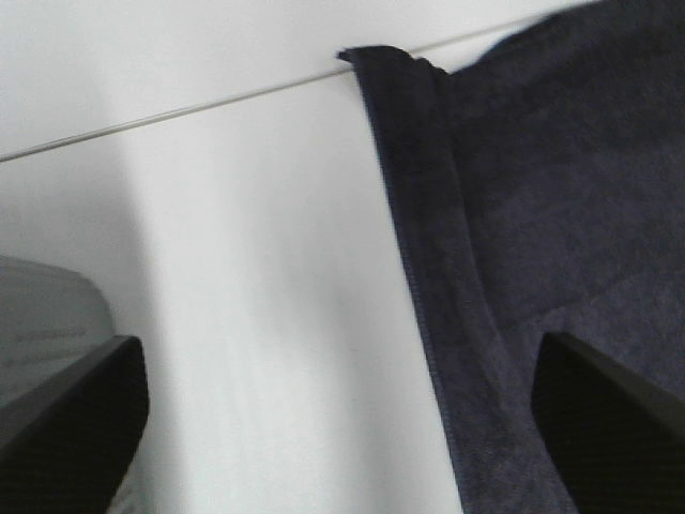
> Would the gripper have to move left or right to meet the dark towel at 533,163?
Right, I think.
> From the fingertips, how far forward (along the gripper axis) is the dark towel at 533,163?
It's 27.5 cm.
